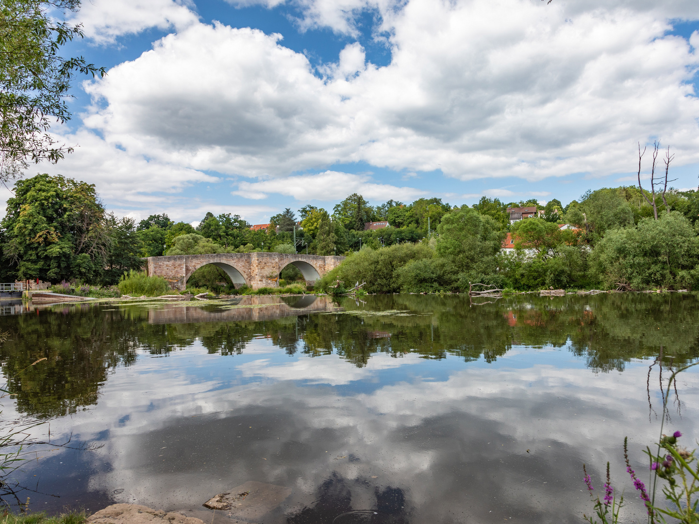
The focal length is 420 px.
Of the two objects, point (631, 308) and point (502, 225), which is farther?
point (502, 225)

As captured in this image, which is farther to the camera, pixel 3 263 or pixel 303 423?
pixel 3 263

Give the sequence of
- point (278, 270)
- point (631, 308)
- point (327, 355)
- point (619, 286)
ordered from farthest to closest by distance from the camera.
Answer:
1. point (278, 270)
2. point (619, 286)
3. point (631, 308)
4. point (327, 355)

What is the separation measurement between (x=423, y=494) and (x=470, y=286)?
24.7 metres

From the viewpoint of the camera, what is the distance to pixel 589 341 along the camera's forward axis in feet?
29.8

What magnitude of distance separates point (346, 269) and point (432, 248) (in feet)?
25.7

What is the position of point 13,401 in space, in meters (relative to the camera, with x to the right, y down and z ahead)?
(-4.50, 1.87, 5.81)

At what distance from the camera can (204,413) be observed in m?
5.14

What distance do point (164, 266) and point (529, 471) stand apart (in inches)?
1568

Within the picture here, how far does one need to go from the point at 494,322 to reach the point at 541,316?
2555 mm

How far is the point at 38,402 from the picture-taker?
5.69m

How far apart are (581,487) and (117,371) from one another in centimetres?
721

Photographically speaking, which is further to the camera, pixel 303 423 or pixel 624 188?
pixel 624 188

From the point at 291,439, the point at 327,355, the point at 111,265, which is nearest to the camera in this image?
the point at 291,439

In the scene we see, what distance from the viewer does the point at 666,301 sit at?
735 inches

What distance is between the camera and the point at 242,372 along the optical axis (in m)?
7.17

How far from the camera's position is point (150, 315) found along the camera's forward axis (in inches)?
723

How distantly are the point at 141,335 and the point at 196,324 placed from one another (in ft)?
8.27

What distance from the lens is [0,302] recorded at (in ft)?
91.7

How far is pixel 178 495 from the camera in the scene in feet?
10.7

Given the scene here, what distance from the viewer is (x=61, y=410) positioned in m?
5.36

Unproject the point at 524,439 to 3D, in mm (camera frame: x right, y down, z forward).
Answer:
(1689, 1716, 4011)

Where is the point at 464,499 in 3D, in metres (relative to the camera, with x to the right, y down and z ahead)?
(0.84, 1.73, 3.04)
